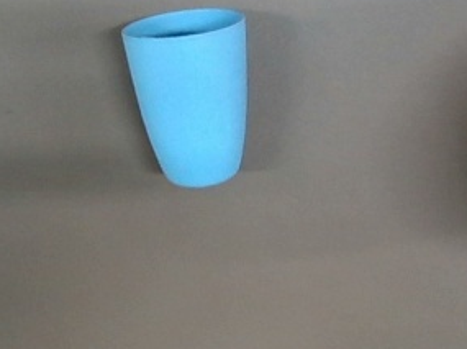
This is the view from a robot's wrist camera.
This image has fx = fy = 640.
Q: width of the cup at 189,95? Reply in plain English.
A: Around 7.1 centimetres across.
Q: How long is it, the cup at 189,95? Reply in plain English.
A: Somewhere around 12.0 centimetres.
